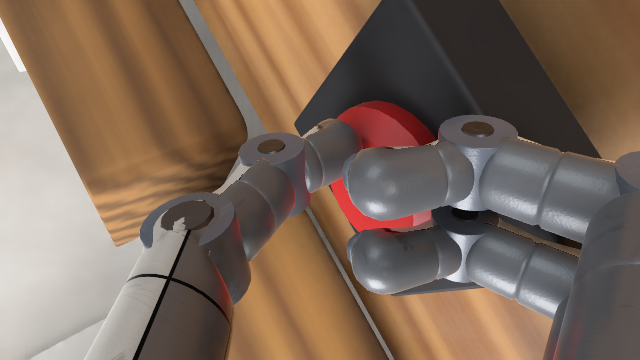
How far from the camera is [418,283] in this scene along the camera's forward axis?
0.10m

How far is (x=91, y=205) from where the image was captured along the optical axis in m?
1.04

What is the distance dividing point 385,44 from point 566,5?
0.203 ft

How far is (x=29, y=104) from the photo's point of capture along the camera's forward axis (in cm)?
106.3

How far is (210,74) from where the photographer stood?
1.185 feet

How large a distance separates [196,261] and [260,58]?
10.11 inches

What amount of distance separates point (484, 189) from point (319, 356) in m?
0.26

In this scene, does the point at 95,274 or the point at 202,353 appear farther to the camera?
the point at 95,274

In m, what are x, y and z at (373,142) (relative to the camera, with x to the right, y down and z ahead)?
(0.016, -0.011, 0.121)

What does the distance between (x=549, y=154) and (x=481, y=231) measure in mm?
25

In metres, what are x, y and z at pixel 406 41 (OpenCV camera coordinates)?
(0.024, -0.038, 0.111)

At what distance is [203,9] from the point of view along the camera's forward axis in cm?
35.5

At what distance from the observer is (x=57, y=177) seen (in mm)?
1034

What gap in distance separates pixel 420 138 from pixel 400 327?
0.22 m

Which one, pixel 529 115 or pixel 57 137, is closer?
pixel 529 115

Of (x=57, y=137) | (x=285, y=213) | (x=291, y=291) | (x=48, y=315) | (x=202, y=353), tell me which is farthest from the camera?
(x=57, y=137)

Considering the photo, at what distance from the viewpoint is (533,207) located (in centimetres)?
7.7

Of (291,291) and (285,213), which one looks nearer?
(285,213)

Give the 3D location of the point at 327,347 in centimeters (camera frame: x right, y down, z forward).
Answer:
(0.6, 12.7, 30.4)

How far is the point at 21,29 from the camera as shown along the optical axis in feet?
1.03

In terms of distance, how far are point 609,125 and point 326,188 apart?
197mm

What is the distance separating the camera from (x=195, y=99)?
348 millimetres

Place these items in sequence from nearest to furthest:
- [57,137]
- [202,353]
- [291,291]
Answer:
1. [202,353]
2. [291,291]
3. [57,137]
